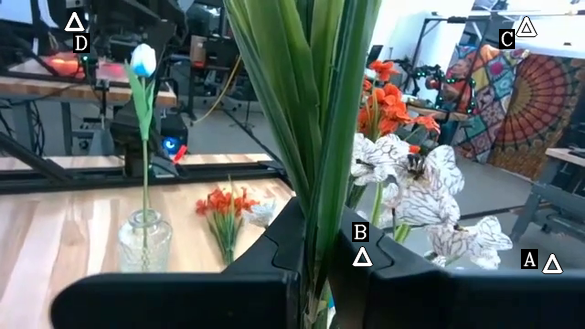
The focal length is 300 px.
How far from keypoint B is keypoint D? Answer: About 0.44 m.
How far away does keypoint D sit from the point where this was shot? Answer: About 0.36 m.
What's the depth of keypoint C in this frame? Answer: About 4.06 m.
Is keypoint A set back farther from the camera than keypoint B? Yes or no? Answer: Yes.
